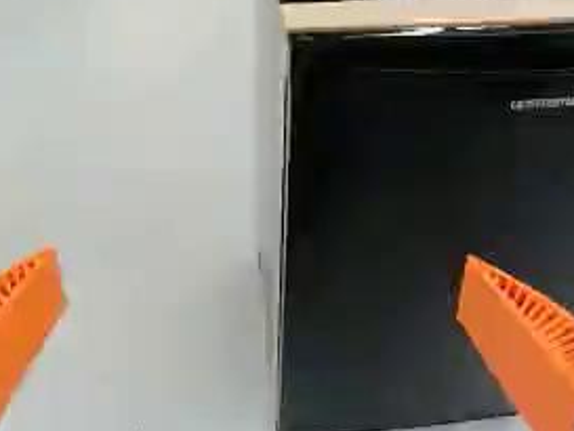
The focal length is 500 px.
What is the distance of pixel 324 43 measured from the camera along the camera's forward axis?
407mm

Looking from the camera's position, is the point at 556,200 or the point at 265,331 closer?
the point at 556,200

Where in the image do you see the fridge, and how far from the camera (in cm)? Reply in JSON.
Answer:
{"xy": [520, 221], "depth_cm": 57.3}

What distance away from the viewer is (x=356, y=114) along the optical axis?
1.459 feet

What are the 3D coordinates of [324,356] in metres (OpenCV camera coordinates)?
(0.055, 0.199, 0.746)

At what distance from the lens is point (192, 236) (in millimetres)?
1256

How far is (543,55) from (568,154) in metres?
0.12

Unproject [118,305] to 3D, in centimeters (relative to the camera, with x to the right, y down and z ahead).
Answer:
(-36.8, 19.7, 111.3)

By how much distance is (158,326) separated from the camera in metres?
1.09

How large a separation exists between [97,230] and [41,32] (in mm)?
1190

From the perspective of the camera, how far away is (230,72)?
1789mm

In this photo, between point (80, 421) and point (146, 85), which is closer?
point (80, 421)

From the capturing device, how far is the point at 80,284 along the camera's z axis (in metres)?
1.15

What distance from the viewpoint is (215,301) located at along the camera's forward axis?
1.13 metres

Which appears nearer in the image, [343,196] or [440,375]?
[343,196]

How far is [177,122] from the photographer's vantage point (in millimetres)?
1571

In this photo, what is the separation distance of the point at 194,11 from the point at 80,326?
1558 millimetres

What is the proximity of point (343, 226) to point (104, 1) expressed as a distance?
2.12 metres
